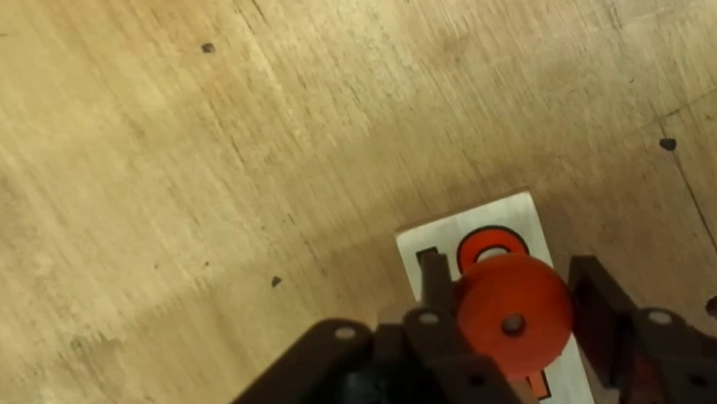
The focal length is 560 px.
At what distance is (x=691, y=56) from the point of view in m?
0.20

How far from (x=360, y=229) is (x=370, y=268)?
0.02 m

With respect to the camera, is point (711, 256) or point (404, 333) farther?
point (711, 256)

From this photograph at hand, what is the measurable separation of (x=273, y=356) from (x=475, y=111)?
0.13m

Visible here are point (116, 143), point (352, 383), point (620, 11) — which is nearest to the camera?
point (352, 383)

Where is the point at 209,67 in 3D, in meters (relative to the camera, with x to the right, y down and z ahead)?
(-0.056, -0.050, 0.219)

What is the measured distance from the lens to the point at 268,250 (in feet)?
0.74

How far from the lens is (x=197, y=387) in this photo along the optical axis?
0.24 meters

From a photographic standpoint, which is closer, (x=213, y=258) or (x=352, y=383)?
(x=352, y=383)

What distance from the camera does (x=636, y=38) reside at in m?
0.20

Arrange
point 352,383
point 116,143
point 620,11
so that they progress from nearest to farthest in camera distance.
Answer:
1. point 352,383
2. point 620,11
3. point 116,143

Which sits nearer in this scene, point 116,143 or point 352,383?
point 352,383

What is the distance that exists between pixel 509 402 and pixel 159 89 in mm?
182

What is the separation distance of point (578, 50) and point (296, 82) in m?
0.11

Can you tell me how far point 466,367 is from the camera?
0.10 meters

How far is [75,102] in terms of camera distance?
225mm

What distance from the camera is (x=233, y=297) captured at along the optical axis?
23.0 centimetres

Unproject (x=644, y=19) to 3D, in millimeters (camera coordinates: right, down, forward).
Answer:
(107, -68, 204)

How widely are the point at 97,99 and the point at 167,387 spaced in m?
0.12

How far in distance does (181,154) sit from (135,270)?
1.97 inches

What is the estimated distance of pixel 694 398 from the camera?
87 mm

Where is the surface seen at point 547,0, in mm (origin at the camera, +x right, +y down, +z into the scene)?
(70, -75, 206)

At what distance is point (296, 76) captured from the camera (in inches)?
8.55
